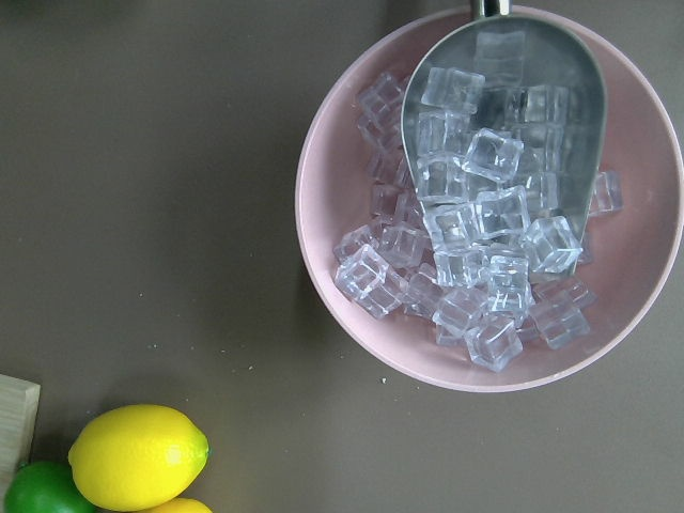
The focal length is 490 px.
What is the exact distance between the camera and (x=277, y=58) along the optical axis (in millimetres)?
355

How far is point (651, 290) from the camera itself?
10.15 inches

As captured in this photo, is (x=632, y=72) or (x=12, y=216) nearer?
(x=632, y=72)

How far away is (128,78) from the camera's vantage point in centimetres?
36.1

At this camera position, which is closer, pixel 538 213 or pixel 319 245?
pixel 538 213

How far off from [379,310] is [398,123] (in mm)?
112

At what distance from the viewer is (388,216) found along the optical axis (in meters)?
0.330

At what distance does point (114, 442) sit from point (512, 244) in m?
0.273

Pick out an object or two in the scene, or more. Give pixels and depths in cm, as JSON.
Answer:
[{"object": "pink ice bowl", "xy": [353, 192], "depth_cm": 32.9}]

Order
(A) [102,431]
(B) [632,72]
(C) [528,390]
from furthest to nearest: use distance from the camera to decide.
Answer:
1. (C) [528,390]
2. (A) [102,431]
3. (B) [632,72]

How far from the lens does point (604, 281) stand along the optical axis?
0.293 meters

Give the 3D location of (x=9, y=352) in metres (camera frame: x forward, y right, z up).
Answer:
(0.377, -0.256, -0.075)

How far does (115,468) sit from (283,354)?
129 millimetres

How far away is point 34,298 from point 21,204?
0.235ft

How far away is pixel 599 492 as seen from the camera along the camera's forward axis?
360mm

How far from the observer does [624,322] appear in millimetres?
261

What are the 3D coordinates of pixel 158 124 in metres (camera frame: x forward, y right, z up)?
(0.362, -0.135, 0.096)

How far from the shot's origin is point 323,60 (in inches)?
13.92
